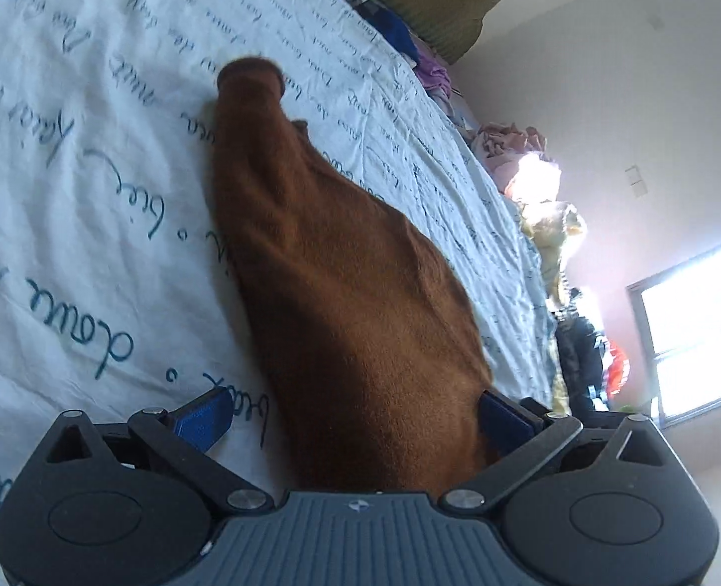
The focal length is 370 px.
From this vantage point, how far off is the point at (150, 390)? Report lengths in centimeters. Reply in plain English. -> The z-distance from the camera to the point at (150, 390) is 12 centimeters.
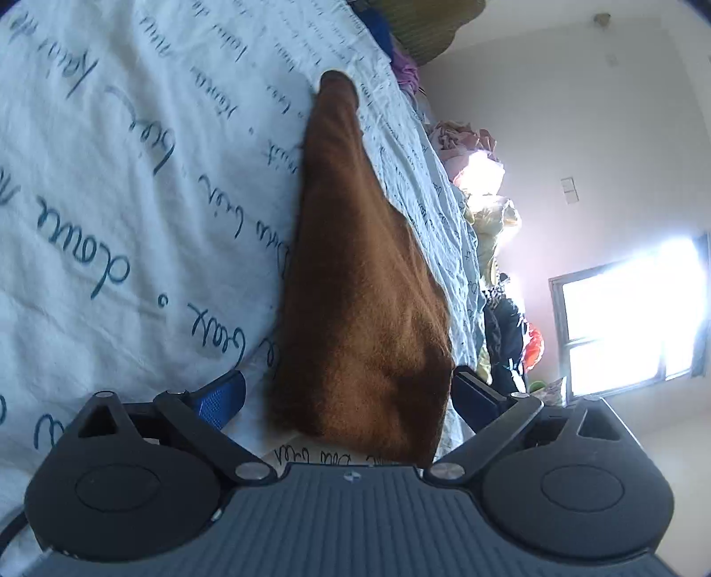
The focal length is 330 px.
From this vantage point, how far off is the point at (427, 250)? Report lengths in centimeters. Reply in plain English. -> The z-distance from the camera to the point at (427, 250) is 51 centimeters.
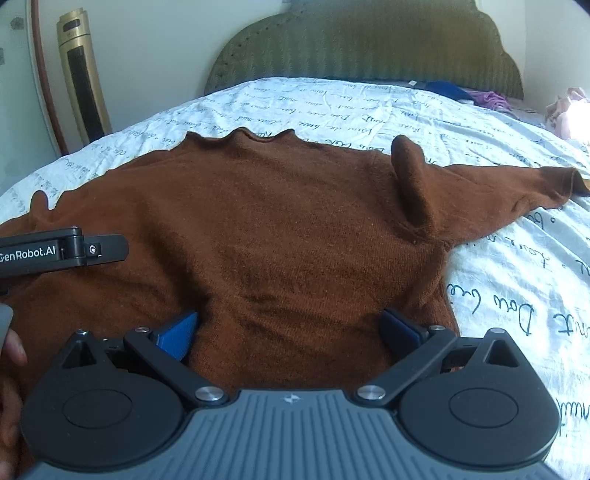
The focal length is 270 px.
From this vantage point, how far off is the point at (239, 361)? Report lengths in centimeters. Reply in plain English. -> The z-distance from the camera to the point at (239, 361) is 12 centimeters.
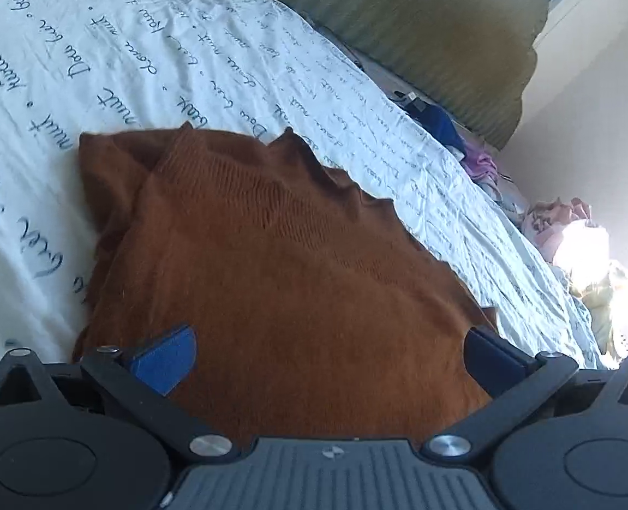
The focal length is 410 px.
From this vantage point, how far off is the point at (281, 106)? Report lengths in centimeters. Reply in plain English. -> The z-distance from the camera to the point at (281, 106) is 46 centimeters.
